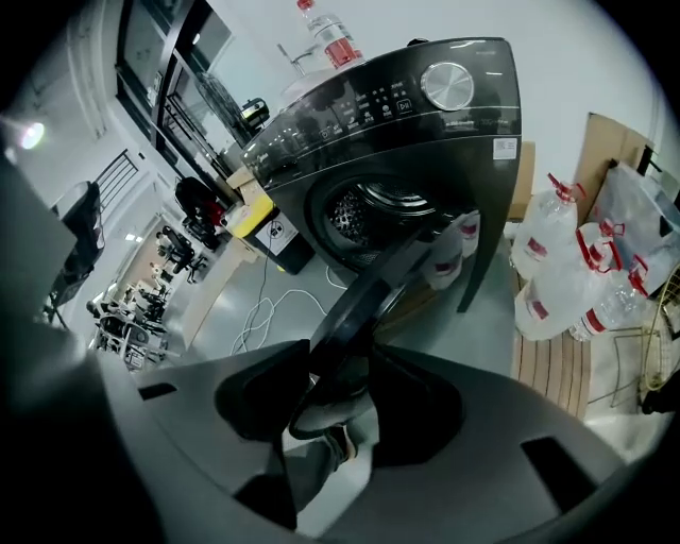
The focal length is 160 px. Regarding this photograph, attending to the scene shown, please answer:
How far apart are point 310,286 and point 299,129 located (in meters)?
0.997

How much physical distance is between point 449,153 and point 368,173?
14.7 cm

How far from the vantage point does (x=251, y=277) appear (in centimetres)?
157.9

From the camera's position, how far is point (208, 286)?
207.3cm

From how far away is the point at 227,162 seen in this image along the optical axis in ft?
5.724

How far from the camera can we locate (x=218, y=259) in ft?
8.237

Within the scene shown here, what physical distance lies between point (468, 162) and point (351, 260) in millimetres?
507

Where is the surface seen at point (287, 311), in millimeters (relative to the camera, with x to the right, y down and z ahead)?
(-379, 318, 1101)

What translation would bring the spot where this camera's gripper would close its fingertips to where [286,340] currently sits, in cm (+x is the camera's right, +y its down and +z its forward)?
(-34.6, 42.5, 86.4)

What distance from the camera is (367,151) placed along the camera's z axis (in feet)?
0.776

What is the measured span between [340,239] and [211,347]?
66.57 inches

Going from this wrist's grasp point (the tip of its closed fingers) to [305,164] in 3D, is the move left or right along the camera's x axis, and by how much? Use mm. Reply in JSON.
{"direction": "left", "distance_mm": 68}

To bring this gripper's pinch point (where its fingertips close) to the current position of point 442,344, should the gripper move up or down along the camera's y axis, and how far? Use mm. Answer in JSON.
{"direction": "down", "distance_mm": 281}

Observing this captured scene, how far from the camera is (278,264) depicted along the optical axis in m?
1.157

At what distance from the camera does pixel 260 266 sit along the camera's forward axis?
1.625m

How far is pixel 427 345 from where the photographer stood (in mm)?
612

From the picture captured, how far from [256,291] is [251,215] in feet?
2.500

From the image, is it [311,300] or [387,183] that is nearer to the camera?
[387,183]

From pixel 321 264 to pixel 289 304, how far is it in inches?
15.21

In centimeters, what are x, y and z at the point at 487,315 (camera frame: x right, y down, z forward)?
(65.8, 21.3, 55.6)

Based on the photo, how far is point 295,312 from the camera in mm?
1066

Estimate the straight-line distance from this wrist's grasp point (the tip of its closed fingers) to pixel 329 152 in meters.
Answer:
0.311

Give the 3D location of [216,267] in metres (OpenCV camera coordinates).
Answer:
(-2.107, -0.006, 2.338)

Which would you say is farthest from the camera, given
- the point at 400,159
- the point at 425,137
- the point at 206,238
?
the point at 206,238

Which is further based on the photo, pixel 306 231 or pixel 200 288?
pixel 200 288

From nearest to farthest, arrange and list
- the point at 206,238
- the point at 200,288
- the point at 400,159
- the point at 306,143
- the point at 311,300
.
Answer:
the point at 400,159 < the point at 306,143 < the point at 311,300 < the point at 200,288 < the point at 206,238
